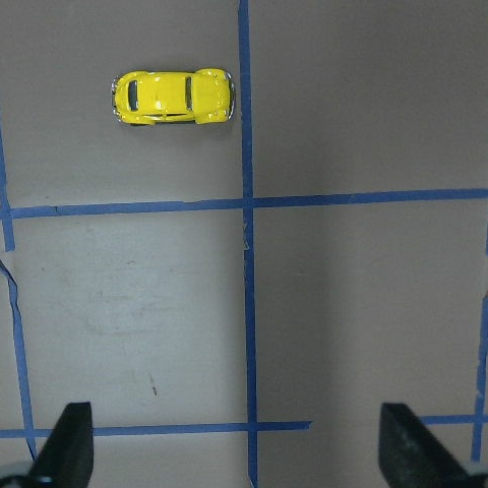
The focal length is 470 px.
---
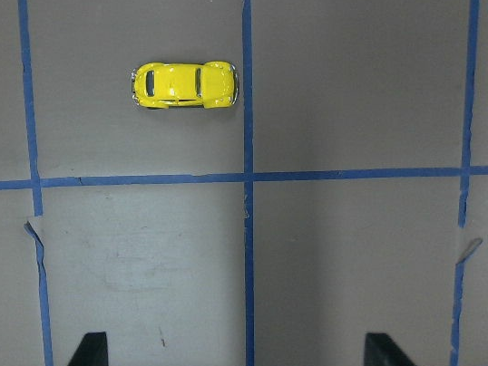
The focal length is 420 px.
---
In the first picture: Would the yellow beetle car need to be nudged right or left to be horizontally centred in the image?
Right
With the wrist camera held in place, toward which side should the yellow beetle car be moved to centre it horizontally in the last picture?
Right
